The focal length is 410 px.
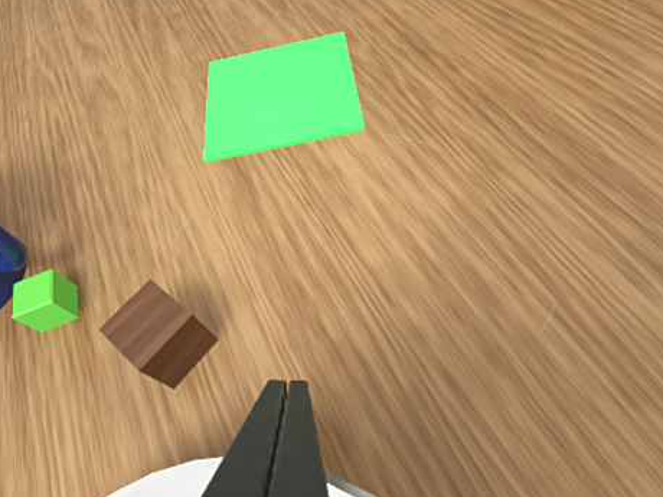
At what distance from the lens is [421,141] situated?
25.3cm

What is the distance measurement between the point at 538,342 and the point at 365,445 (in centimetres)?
8.7

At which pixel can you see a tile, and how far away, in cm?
(280, 98), 29.0 cm

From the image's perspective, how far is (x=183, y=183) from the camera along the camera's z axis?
0.860 ft

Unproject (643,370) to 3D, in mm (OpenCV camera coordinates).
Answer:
(126, 50, 167)

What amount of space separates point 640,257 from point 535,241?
0.044m

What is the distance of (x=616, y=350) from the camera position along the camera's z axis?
17.3 centimetres

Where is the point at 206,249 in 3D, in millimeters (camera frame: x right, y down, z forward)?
(-72, 2, 230)

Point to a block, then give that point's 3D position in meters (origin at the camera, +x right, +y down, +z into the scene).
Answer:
(159,334), at (-0.074, 0.038, 0.169)

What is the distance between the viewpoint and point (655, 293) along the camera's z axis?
184mm

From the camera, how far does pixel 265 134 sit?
27.2 centimetres

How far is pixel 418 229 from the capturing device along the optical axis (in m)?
0.219

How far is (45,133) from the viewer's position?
31.3 centimetres

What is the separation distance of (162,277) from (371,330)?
0.396 feet

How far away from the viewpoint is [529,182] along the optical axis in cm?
22.6

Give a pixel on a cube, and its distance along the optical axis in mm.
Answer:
(45, 301), 199 mm
